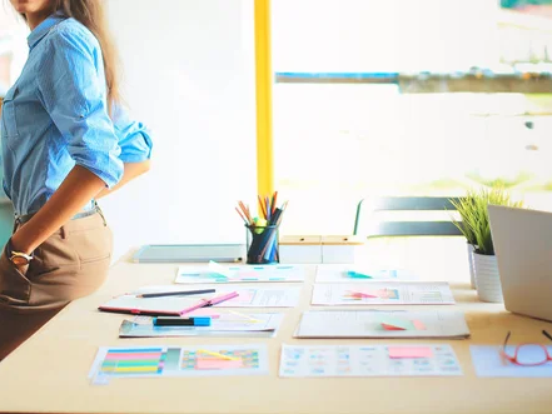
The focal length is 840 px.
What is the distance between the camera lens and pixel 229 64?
376cm

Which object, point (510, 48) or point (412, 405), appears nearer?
point (412, 405)

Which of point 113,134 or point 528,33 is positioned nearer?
point 113,134

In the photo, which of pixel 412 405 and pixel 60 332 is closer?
pixel 412 405

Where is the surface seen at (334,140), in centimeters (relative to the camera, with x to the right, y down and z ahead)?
(28, -31, 392)

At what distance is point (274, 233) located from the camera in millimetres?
2436

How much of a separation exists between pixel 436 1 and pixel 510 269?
2.34 metres

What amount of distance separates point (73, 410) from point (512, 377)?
0.69m

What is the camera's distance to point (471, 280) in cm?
203

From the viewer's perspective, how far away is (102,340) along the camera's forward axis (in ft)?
5.28

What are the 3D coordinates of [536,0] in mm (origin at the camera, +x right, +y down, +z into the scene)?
(1191, -945, 3774)

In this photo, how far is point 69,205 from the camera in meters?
1.92

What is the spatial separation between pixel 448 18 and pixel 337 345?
262cm

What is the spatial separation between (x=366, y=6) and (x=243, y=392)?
9.27 feet

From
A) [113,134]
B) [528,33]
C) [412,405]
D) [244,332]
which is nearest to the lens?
[412,405]

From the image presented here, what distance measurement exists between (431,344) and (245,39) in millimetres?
2496

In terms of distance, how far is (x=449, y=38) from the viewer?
380 centimetres

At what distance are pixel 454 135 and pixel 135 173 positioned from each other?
188cm

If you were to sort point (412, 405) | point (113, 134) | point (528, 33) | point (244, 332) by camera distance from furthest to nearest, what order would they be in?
1. point (528, 33)
2. point (113, 134)
3. point (244, 332)
4. point (412, 405)

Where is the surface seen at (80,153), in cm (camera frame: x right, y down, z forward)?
(-44, -12, 192)

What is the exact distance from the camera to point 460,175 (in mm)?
3867

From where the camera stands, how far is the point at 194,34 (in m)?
3.75

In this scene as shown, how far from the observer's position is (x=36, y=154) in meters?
2.00
